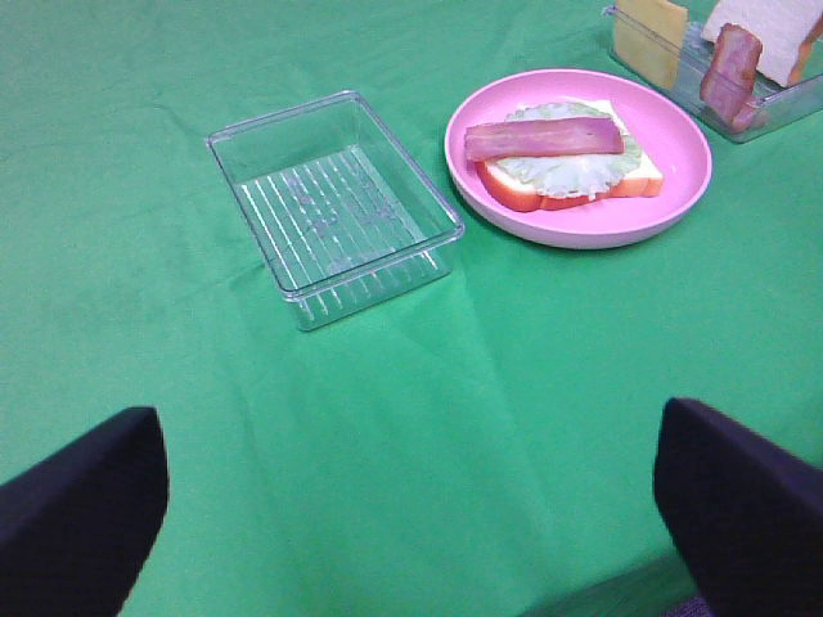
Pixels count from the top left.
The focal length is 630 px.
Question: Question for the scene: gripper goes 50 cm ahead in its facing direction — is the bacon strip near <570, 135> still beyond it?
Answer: No

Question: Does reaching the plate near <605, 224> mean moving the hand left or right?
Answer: Right

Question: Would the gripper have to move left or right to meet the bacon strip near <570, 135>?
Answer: Right

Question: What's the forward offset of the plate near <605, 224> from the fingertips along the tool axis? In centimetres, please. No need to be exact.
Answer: ~37 cm

